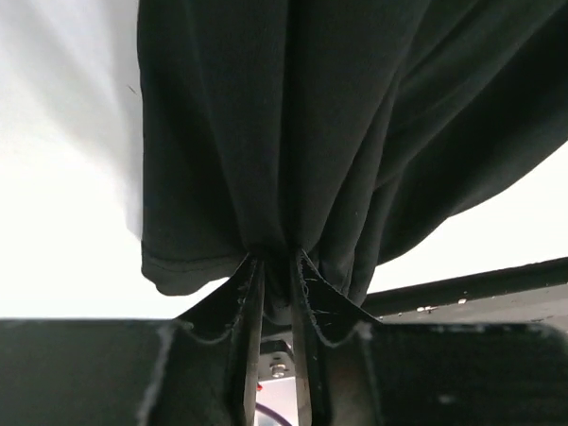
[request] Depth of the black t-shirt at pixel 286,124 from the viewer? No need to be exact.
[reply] Approx. 4 inches
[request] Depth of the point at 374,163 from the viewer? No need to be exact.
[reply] Approx. 5 inches
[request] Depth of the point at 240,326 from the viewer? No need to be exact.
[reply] Approx. 3 inches
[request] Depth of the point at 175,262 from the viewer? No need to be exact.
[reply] Approx. 6 inches
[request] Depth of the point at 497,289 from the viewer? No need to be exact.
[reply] Approx. 10 inches
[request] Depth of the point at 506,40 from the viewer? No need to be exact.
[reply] Approx. 4 inches
